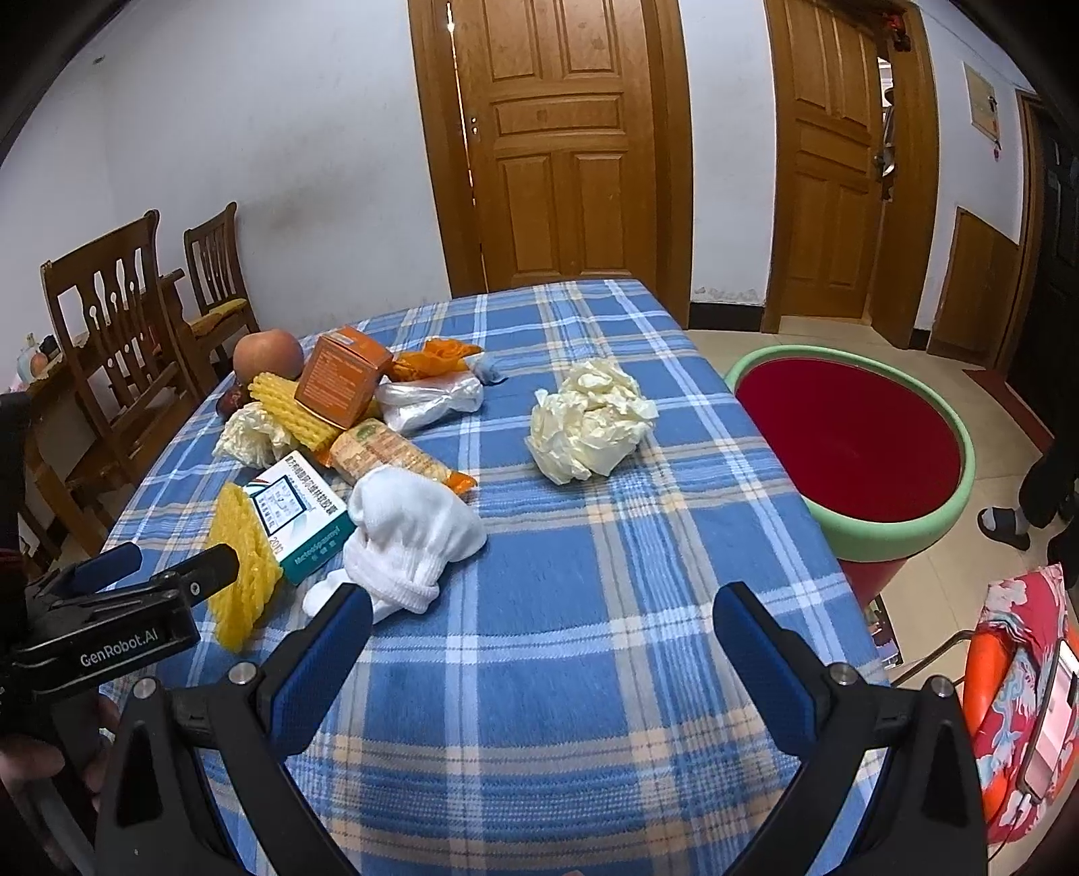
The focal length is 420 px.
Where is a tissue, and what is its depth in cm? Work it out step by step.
Pixel: (586, 427)
Edges: (555, 392), (621, 459)
Span in pixels = sqrt((621 - 555)^2 + (459 - 392)^2) = 94 px
Actual span: about 4.9 cm
Depth = focal length * actual span / span in pixels = 420 * 4.9 / 94 = 21.9 cm
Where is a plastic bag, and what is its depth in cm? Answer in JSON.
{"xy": [413, 405], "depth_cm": 26.3}
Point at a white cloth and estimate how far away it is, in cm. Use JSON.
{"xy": [413, 527], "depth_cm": 16.1}
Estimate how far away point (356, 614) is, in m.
0.099
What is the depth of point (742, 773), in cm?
10.4
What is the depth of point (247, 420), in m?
0.230
